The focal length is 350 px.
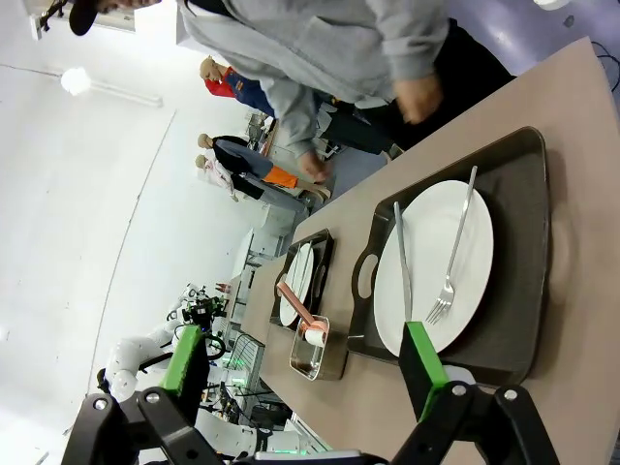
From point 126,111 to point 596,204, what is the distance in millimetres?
5559

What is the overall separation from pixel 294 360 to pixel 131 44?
4550 mm

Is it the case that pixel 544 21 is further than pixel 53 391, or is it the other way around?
pixel 53 391

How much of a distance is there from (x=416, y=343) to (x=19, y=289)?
552.3 cm

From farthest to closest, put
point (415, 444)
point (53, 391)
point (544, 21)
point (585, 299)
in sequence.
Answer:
point (53, 391) → point (544, 21) → point (585, 299) → point (415, 444)

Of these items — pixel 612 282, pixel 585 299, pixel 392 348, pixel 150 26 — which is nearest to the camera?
pixel 612 282

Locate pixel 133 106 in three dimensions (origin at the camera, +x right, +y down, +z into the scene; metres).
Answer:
(-2.688, -1.979, 4.569)

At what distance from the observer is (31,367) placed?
11.830 feet

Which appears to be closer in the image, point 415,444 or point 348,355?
point 415,444

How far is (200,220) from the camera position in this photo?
4.82m

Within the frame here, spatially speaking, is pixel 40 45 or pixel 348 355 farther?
pixel 40 45

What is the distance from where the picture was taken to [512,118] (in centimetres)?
41.1

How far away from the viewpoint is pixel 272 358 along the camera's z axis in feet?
3.66

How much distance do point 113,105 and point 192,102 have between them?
1242mm

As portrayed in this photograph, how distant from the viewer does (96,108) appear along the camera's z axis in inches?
171.17

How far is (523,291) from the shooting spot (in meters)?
0.33

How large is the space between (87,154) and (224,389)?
4026 mm

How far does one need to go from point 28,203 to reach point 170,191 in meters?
2.23

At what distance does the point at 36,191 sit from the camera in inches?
154.10

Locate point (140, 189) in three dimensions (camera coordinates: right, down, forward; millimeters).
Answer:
(-2405, -681, 4523)

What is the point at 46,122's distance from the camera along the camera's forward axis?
4025 mm

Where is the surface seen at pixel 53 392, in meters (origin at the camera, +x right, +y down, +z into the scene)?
(-3.673, 2.202, 3.687)

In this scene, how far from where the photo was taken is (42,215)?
3.93m
